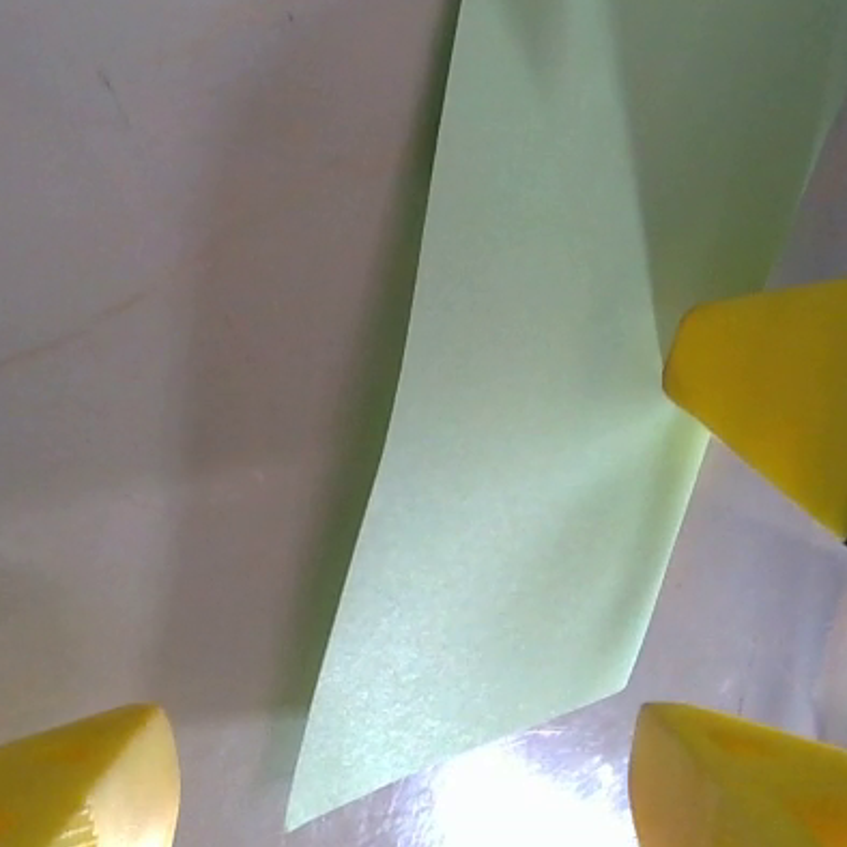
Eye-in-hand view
fingertips → the green paper @ <652, 69> - 10.1 cm
